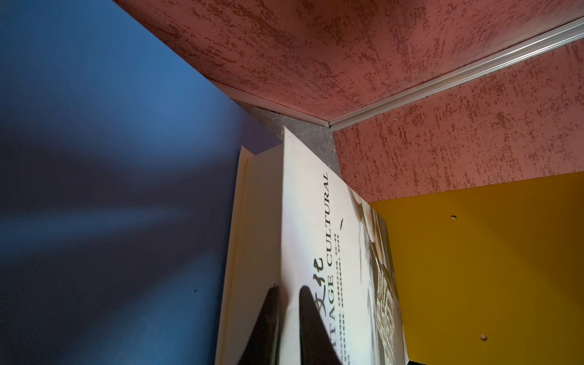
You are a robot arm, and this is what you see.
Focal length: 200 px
Pick the nearer of the point at 351,205 and the point at 122,115.
=> the point at 122,115
Depth check: which is nearer the camera, the point at 125,286 or the point at 484,272?
=> the point at 125,286
I'd like to know which is nearer the camera: the point at 135,224 or the point at 413,92.
=> the point at 135,224
Please tell me the depth of the point at 296,102 as seen from the camera. Measure in cm. Roughly is fine. Write numbers in words.
=> fifty-two centimetres
